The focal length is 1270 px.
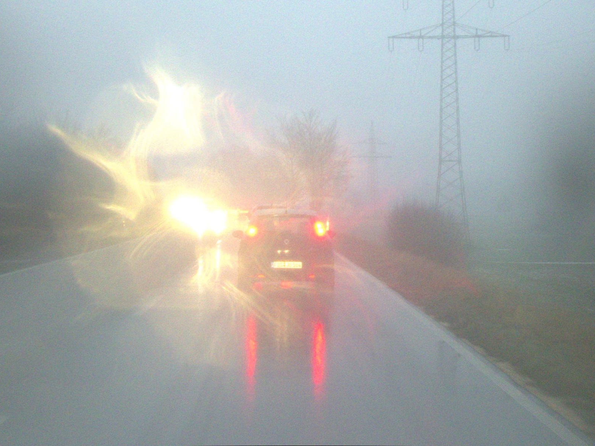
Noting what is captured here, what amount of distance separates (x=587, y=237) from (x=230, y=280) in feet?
38.6

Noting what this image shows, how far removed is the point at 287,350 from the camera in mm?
20707

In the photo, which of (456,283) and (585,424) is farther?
(456,283)

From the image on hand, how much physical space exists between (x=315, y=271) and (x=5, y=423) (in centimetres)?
1236

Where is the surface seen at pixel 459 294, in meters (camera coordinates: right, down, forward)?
(2.51, 1.10, 19.82)

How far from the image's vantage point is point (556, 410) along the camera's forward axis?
32.2ft

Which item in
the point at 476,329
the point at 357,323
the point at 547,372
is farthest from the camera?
the point at 357,323

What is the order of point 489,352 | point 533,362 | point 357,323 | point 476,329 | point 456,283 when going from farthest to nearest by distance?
1. point 456,283
2. point 357,323
3. point 476,329
4. point 489,352
5. point 533,362

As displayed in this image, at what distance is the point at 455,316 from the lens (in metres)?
17.3

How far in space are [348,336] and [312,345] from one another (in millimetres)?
598

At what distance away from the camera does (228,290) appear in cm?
2060

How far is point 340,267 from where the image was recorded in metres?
20.8

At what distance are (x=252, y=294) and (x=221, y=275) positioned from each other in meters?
0.59

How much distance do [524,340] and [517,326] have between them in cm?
156

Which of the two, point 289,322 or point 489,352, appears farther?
point 289,322

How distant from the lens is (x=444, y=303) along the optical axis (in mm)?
19044

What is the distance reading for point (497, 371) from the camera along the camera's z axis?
1193cm

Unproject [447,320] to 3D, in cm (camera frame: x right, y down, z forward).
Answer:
(195, 126, 1656)

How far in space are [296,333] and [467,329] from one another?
18.2ft

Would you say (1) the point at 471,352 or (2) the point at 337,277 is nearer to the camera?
(1) the point at 471,352

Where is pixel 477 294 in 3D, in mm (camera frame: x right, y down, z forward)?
(2739, 1080, 19444)

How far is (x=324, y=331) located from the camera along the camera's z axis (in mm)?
20681

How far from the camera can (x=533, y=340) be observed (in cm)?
1344
